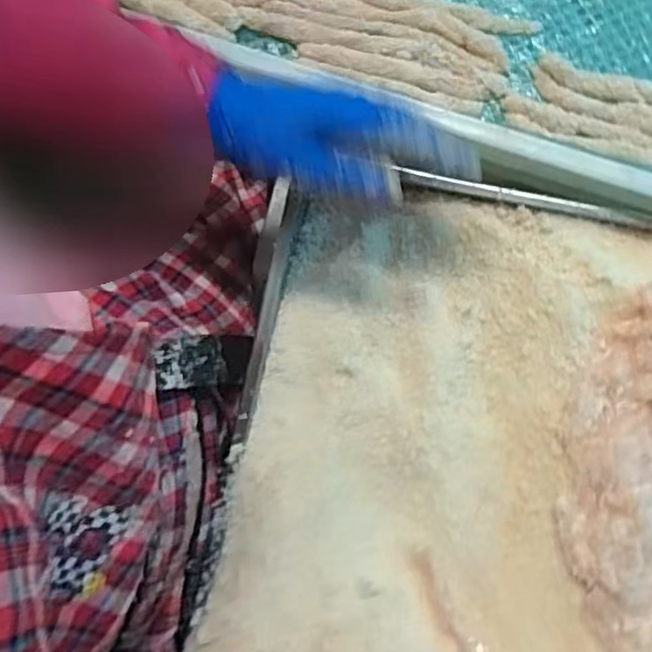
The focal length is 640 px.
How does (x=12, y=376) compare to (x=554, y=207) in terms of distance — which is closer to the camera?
(x=12, y=376)

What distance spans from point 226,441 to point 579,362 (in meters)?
0.234

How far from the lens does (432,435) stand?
444 millimetres

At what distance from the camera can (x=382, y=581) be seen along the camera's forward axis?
1.448 ft

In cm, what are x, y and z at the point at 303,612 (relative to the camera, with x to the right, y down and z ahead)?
(-0.4, 15.7, 43.4)

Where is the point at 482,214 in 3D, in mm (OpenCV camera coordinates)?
(116, -83, 445)

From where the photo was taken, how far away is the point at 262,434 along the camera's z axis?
451 millimetres

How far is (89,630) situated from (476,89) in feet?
1.260

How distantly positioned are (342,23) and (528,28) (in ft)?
0.490

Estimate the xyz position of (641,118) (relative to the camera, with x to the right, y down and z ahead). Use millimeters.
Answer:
(239, -155, 423)

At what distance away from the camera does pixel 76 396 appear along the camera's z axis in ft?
0.927

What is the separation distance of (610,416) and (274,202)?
0.309 metres

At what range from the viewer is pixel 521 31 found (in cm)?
45.3

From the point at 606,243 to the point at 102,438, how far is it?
33.0cm

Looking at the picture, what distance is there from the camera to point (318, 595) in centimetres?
43.7

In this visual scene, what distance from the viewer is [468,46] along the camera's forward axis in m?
0.449

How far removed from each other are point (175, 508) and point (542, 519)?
0.727 ft

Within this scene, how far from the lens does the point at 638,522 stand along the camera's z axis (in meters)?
0.381

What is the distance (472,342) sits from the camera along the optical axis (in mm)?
449
